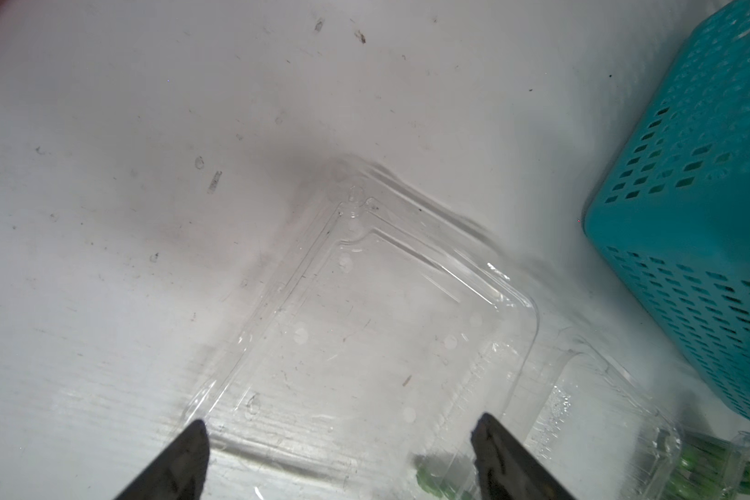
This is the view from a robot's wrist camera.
Aiming the tool tip at the turquoise basket at column 682, row 216 without moving forward requires 19 centimeters right and 3 centimeters up.
The forward distance from the fingertips along the gripper's pointing direction to the turquoise basket at column 682, row 216 is 10 centimeters.
